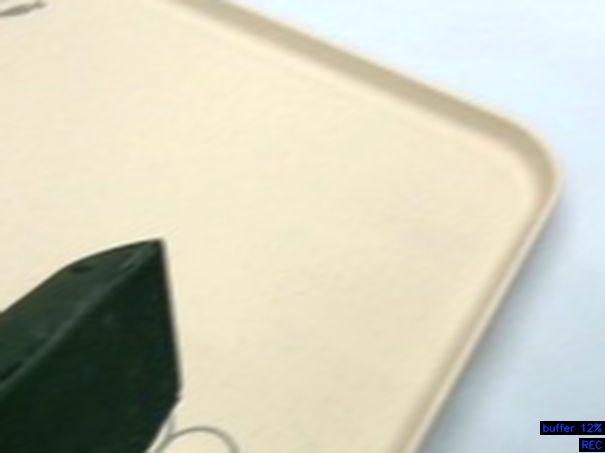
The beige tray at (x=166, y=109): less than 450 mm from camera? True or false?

True

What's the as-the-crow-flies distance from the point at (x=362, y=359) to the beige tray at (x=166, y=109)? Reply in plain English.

As the crow flies, the point at (x=362, y=359) to the beige tray at (x=166, y=109) is 137 mm.

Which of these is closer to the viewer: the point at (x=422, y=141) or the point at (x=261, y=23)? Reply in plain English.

Of the two, the point at (x=422, y=141) and the point at (x=261, y=23), the one nearest the camera is the point at (x=422, y=141).

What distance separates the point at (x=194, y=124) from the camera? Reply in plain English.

The range from the camera to the point at (x=194, y=124) is 283 mm.

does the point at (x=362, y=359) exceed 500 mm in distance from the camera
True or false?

False

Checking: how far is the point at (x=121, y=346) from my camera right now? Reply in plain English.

The depth of the point at (x=121, y=346) is 87 mm.

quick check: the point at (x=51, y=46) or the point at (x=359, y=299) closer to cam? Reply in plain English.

Of the point at (x=51, y=46) and the point at (x=359, y=299), the shallower in depth is the point at (x=359, y=299).

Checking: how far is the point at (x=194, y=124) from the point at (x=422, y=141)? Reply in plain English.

Measured point to point, the point at (x=194, y=124) and the point at (x=422, y=141) are 90 mm apart.

